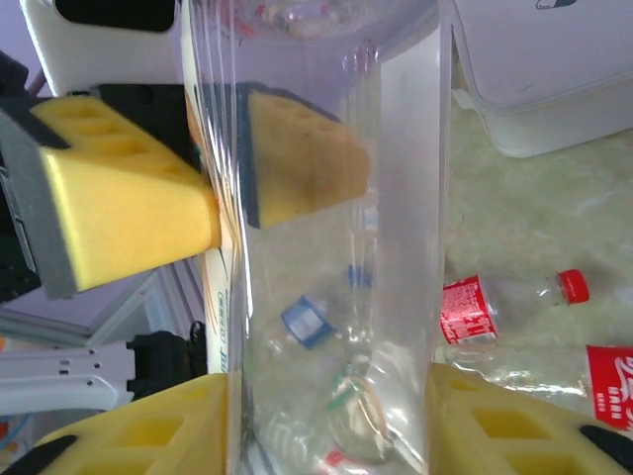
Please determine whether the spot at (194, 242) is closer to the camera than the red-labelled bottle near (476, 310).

yes

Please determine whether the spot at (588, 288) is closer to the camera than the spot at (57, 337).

yes

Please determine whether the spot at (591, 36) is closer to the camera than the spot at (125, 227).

no

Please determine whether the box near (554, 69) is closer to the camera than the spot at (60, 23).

no

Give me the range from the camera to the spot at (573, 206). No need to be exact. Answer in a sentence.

The spot at (573, 206) sits about 40 cm away.

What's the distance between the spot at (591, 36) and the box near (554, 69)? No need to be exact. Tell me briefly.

Estimated: 4 cm.

